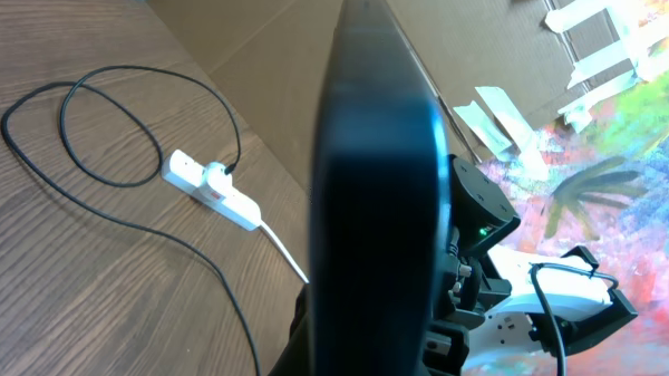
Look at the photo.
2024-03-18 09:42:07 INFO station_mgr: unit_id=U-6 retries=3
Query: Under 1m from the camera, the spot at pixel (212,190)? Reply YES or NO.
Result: YES
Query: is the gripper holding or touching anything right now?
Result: It doesn't appear to be holding anything, though the dark part in front blocks some of the view.
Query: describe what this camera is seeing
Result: A dark, blurry gripper part fills the middle of the view, with a wood-grain surface, a white extension lead and black cable on the left, and black and white robot hardware in front of taped cardboard and a colourful painted backdrop on the right.
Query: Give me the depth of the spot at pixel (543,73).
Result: ~0.862m
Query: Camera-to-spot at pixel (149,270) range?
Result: ~0.470m
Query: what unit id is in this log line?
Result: U-6
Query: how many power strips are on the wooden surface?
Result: There is one power strip on the wooden surface.
